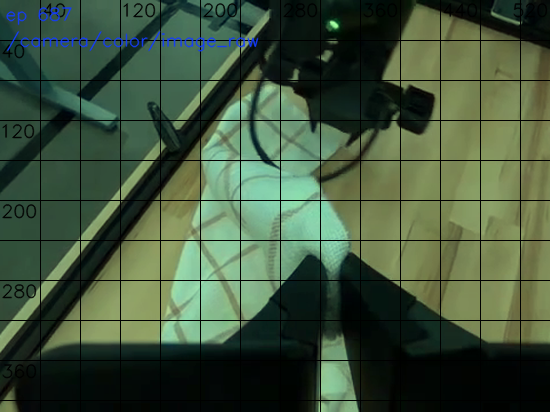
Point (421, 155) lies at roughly 48.2 cm from the camera.
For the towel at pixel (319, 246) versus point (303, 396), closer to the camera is point (303, 396).
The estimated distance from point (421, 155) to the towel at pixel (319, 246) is 42.8 cm.
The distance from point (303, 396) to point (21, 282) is 151.4 cm.
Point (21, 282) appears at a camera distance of 127.4 cm.
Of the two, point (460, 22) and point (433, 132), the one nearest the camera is point (433, 132).
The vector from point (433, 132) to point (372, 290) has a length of 48.3 cm.
